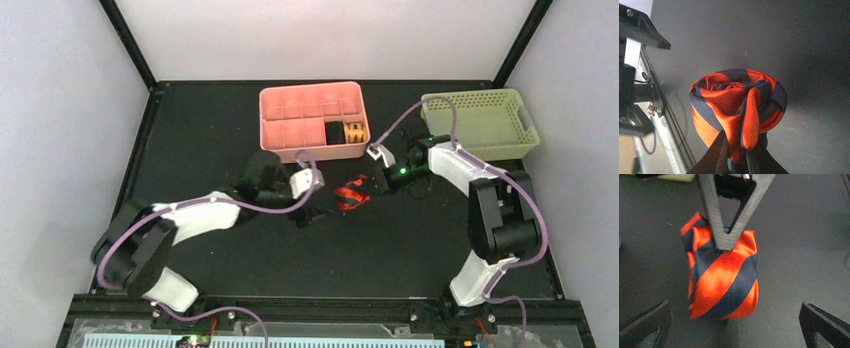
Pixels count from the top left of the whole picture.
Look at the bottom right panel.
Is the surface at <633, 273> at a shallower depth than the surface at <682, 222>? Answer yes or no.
yes
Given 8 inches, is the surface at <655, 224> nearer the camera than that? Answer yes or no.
no
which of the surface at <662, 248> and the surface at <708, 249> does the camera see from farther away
the surface at <662, 248>
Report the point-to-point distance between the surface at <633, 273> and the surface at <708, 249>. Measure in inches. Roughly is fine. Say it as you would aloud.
six inches
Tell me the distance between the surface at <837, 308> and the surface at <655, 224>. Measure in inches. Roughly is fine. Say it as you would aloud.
thirteen inches
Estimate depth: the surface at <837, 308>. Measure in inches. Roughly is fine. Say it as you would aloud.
seven inches
